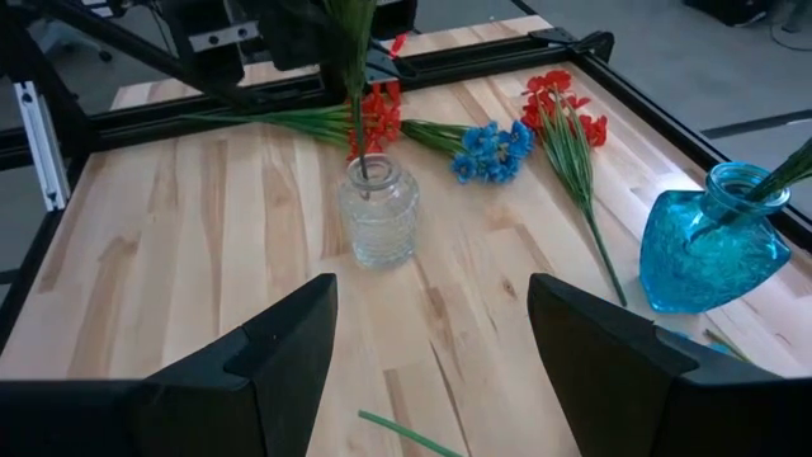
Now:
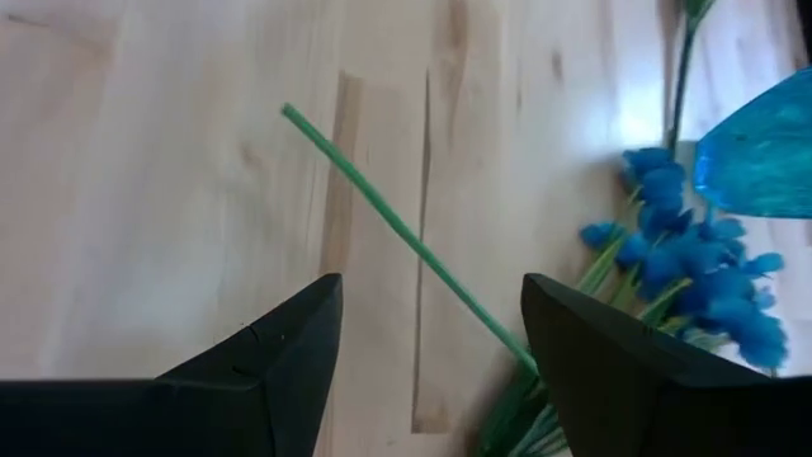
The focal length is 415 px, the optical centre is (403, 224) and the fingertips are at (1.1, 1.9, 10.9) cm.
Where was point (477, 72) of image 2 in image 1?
[460, 324]
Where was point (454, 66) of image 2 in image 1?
[444, 328]
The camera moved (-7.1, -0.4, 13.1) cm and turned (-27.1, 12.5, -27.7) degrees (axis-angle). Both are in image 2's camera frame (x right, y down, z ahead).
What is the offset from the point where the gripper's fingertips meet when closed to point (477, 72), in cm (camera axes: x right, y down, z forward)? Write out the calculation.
In image 1: (460, 324)
Lens distortion: small
With the camera's turn undone = (460, 324) rotated by (27.1, -12.5, 27.7) degrees = (366, 124)
Parallax in x = 366 − 477 = -111 px
Pixels from centre = 366 − 403 = -37 px
Depth = (focal length × move right − pixels from centre × move ahead) / parallax = (415 × (-7.1) − (-37) × 13.1) / (-111) = (-2946.5 − (-484.7)) / (-111) = -2461.8 / (-111) = 22.2 cm
Right of the camera = (x − centre x) × depth / focal length = (477 − 403) × 22.2 / 415 = 4.0 cm
Down from the camera = (y − centre y) × depth / focal length = (72 − 224) × 22.2 / 415 = -8.1 cm
Offset = (right, down, depth) − fingertips = (4.0, -8.1, 22.2) − (1.1, 1.9, 10.9) = (2.9, -10.0, 11.3) cm
Is that point where the fingertips would close? no
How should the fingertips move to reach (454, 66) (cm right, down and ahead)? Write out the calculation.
In image 1: (444, 328)
Lens distortion: small
With the camera's turn undone = (444, 328) rotated by (27.1, -12.5, 27.7) degrees = (349, 120)
Parallax in x = 349 − 454 = -105 px
Pixels from centre = 349 − 403 = -54 px
Depth = (focal length × move right − pixels from centre × move ahead) / parallax = (415 × (-7.1) − (-54) × 13.1) / (-105) = (-2946.5 − (-707.4)) / (-105) = -2239.1 / (-105) = 21.3 cm
Right of the camera = (x − centre x) × depth / focal length = (454 − 403) × 21.3 / 415 = 2.6 cm
Down from the camera = (y − centre y) × depth / focal length = (66 − 224) × 21.3 / 415 = -8.1 cm
Offset = (right, down, depth) − fingertips = (2.6, -8.1, 21.3) − (1.1, 1.9, 10.9) = (1.5, -10.0, 10.4) cm
Is that point where the fingertips would close? no
